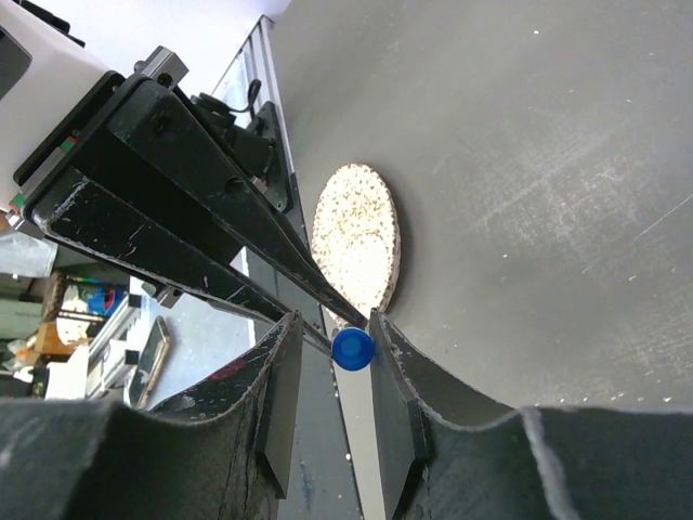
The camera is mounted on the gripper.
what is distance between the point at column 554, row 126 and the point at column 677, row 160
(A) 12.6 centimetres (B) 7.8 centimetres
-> B
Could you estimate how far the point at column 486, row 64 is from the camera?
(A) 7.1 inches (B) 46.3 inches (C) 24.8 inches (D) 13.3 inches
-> D
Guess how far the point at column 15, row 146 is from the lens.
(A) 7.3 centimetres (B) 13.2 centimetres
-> B
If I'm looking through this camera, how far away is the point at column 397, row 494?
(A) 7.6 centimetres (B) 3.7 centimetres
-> A
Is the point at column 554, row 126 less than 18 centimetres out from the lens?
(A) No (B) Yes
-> A
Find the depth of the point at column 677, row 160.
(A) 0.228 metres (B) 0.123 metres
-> A
